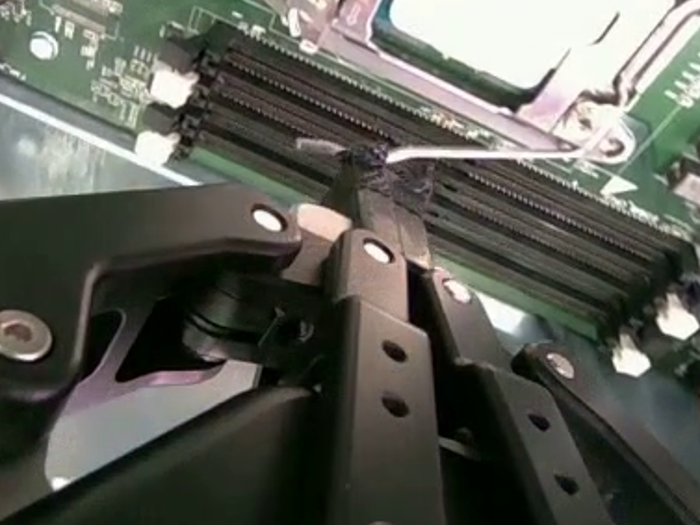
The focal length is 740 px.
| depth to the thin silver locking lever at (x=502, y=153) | 19.3 centimeters. |
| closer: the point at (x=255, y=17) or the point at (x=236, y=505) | The point at (x=236, y=505). |
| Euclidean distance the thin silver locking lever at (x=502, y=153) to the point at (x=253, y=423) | 13.2 centimeters. |
